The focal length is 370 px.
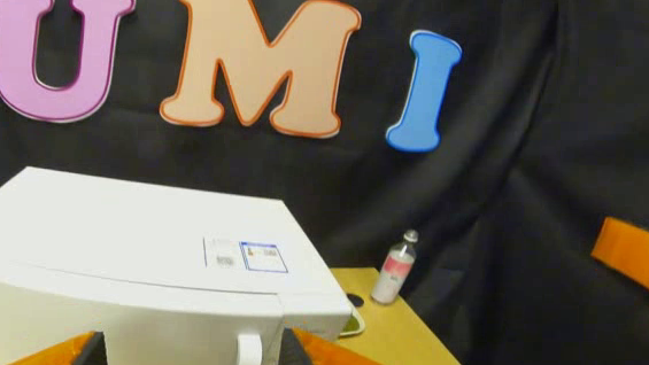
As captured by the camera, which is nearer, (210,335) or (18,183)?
(210,335)

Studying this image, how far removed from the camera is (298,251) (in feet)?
1.32

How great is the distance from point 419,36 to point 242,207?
558 millimetres

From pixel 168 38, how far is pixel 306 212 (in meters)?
0.48

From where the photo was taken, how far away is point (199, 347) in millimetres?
282

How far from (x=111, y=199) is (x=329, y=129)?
0.45m

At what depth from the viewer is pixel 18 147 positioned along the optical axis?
1.775 feet

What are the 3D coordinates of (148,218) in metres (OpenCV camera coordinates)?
(-0.192, 0.047, 0.371)

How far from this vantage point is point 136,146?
24.41 inches

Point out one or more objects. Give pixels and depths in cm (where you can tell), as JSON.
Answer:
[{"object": "small clear bottle", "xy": [395, 268]}, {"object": "white microwave oven", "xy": [136, 282], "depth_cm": 26.0}]

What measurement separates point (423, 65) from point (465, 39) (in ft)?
0.58

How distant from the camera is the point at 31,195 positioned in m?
0.33

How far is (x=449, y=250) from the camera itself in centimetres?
95.5

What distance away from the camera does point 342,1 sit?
0.65 meters

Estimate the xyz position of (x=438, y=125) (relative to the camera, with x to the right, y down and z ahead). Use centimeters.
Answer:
(26.7, -13.9, 80.5)

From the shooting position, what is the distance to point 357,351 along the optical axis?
569 mm

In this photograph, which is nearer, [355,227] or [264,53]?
[264,53]

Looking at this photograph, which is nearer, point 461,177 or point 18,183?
point 18,183
